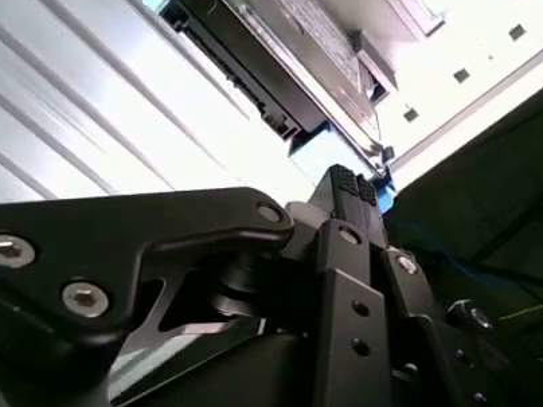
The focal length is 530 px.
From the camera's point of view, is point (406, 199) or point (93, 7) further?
point (406, 199)

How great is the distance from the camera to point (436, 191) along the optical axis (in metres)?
1.279

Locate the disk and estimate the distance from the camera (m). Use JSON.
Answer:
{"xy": [268, 20], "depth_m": 0.191}

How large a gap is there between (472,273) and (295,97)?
130.3cm

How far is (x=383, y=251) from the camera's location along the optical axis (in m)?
0.127

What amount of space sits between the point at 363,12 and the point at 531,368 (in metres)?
0.257

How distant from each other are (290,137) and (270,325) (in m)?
0.102

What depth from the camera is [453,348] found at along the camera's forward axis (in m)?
0.093

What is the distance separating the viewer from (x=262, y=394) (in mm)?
76

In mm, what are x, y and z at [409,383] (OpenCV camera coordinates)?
(24, 32, 90)

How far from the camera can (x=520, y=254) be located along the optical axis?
131.6cm

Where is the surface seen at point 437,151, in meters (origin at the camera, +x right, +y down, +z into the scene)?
(0.114, -0.036, 0.360)

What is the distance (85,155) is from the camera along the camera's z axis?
39.1cm

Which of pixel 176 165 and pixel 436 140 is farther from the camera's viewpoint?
pixel 176 165

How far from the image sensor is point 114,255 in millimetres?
83

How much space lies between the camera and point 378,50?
1.068 ft

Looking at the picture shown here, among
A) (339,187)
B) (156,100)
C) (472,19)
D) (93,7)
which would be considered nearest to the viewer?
(339,187)

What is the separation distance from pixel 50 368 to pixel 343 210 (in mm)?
89
